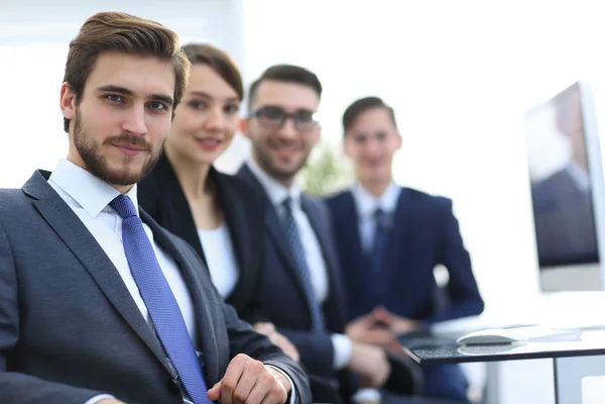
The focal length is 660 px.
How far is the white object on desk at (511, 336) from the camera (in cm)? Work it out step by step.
Edges: (458, 339), (581, 333)
Real size: about 34.6 cm
Size in the image = sqrt((581 - 458)^2 + (339 - 333)^2) = 123 px
Distance = focal length * real size / size in the image = 660 * 34.6 / 123 = 185.7 cm
